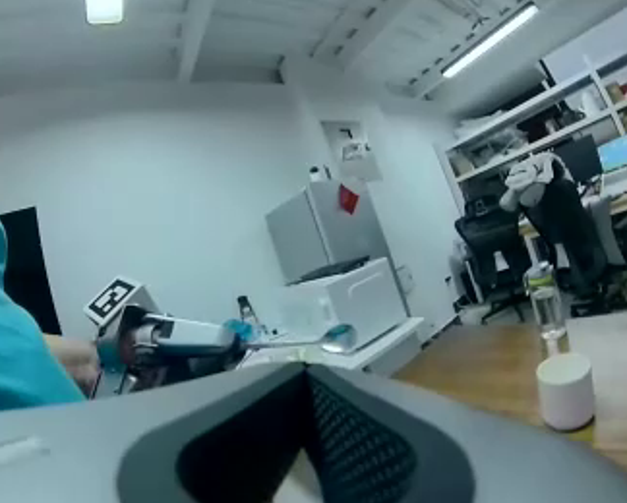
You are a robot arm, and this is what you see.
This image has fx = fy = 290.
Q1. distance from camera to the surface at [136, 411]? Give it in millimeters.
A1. 67 millimeters or so.

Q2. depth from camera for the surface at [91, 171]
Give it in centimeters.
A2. Roughly 223.0 centimeters from the viewpoint.

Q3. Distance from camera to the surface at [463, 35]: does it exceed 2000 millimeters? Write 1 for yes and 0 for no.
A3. 1

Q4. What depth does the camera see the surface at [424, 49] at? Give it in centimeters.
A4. About 359.6 centimeters.

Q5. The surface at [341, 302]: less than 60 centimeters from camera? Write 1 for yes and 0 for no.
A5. 0

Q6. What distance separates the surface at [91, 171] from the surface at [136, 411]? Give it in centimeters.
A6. Roughly 302.5 centimeters.

